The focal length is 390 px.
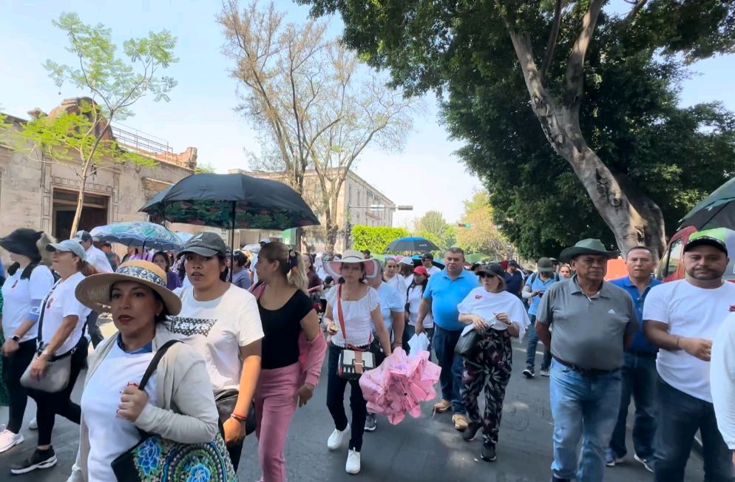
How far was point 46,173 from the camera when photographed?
1741cm

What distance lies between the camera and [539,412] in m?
4.84

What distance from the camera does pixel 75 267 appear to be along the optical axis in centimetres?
326

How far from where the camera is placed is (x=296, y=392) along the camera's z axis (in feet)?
9.11

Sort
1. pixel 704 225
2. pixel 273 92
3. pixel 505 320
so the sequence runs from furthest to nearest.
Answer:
1. pixel 273 92
2. pixel 704 225
3. pixel 505 320

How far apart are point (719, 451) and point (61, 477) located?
185 inches

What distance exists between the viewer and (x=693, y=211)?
206 inches

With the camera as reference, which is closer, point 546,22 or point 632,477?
point 632,477

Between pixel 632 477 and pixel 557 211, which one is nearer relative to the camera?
pixel 632 477

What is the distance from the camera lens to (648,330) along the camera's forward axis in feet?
9.10

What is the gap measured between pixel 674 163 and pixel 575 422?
37.2 ft

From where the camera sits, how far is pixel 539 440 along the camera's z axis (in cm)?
406

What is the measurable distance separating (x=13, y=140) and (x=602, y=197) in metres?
20.6

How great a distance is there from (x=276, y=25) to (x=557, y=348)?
1858 centimetres

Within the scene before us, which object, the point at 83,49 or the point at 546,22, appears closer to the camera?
the point at 546,22

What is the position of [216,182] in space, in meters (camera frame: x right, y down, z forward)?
(-1.24, -0.48, 3.21)

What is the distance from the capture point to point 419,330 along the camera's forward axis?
510 cm

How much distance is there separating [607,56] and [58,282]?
44.7 feet

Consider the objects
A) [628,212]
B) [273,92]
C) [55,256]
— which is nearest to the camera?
[55,256]

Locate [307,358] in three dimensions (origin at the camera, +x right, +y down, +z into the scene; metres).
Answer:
(-0.44, 0.85, 2.83)

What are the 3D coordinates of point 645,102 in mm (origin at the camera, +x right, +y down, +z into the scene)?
(7938, -3953, 11164)

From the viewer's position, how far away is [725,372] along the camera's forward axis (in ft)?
5.41

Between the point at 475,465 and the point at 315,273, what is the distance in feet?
19.7
